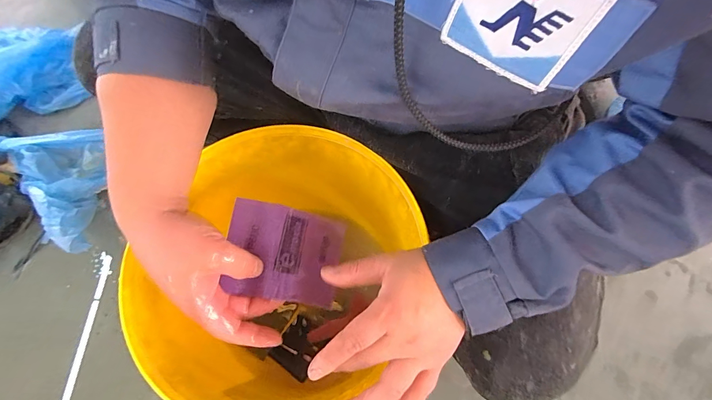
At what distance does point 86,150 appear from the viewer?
0.731 metres

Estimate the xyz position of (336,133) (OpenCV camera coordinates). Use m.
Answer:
(-0.022, -0.073, 0.384)

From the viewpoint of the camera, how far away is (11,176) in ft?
2.460

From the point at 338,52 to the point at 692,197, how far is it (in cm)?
23.8

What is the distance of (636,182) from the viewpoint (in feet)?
0.763

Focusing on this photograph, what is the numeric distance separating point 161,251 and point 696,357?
829 millimetres

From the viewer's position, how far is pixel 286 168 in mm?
445

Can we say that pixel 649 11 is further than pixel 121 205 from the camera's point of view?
No

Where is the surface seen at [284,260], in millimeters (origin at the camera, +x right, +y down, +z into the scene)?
(-69, 58, 335)

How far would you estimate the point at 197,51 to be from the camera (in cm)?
30.2

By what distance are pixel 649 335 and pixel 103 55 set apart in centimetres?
86.3

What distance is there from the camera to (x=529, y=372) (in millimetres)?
323

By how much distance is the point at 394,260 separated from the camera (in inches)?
11.35

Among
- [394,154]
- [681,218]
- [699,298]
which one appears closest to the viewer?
[681,218]

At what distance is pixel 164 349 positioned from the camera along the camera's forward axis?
33.7 cm

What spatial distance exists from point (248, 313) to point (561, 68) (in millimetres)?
299

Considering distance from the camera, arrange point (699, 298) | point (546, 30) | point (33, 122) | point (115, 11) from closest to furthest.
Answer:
point (546, 30)
point (115, 11)
point (699, 298)
point (33, 122)

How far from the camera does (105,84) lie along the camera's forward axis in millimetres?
275

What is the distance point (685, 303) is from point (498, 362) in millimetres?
552

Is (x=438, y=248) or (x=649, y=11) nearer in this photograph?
(x=649, y=11)

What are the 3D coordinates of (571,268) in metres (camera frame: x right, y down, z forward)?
(0.153, 0.049, 0.249)

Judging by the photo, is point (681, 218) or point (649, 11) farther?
point (681, 218)

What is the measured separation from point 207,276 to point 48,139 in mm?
697
